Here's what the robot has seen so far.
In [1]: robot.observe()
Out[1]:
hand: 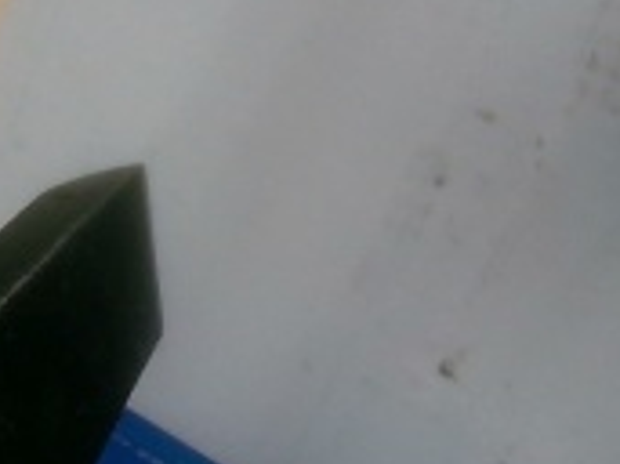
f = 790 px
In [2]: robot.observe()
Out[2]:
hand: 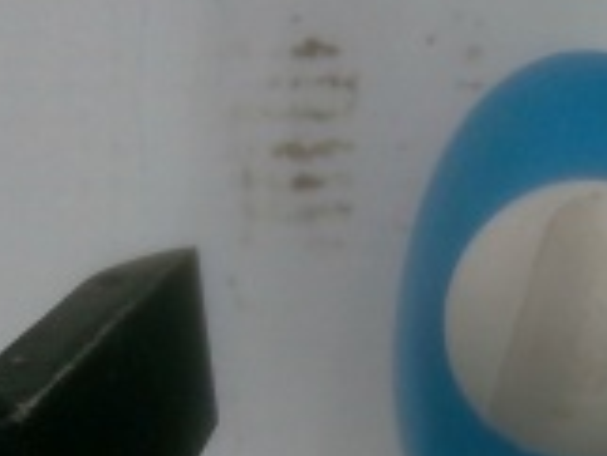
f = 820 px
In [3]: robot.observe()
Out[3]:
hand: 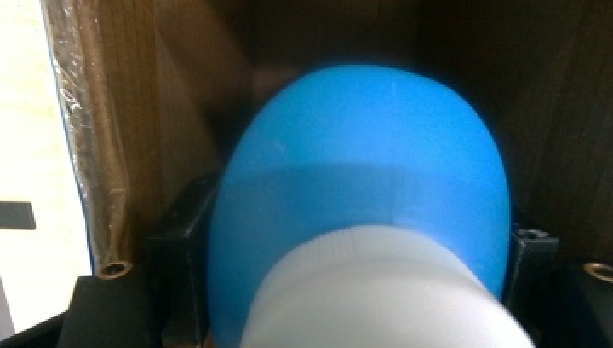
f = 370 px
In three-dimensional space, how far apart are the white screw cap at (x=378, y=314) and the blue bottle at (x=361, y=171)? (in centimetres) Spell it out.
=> Three centimetres
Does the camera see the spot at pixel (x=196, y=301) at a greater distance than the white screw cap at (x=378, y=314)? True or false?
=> True
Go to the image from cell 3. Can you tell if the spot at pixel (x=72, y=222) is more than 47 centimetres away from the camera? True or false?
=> False
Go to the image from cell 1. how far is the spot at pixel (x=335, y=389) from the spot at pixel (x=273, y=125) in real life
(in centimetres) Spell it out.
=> Eleven centimetres
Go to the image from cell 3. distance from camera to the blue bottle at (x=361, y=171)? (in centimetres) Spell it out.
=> Seven centimetres
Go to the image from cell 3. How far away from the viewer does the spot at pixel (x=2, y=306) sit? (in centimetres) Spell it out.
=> Twenty-nine centimetres
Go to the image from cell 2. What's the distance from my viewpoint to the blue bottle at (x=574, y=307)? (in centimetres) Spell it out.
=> Eight centimetres
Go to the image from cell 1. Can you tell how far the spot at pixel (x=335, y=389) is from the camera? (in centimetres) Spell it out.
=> Thirty-three centimetres
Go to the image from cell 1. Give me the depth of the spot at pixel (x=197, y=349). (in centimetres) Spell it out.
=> Thirty-five centimetres
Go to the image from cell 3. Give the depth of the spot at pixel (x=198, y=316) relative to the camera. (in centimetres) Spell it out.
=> Eight centimetres
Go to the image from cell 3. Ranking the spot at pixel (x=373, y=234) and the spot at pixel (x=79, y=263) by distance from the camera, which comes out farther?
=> The spot at pixel (x=79, y=263)
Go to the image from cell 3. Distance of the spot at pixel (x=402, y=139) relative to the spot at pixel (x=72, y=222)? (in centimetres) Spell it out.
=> Twenty-eight centimetres
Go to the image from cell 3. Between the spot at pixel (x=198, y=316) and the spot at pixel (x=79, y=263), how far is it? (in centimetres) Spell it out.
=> Twenty-five centimetres
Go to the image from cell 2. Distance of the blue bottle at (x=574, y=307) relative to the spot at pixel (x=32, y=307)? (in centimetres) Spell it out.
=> Twenty-eight centimetres
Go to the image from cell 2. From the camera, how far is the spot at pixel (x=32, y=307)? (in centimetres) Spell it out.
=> Thirty-two centimetres
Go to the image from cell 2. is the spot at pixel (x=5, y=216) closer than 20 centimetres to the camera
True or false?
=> False
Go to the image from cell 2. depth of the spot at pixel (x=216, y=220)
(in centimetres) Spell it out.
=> Thirty centimetres
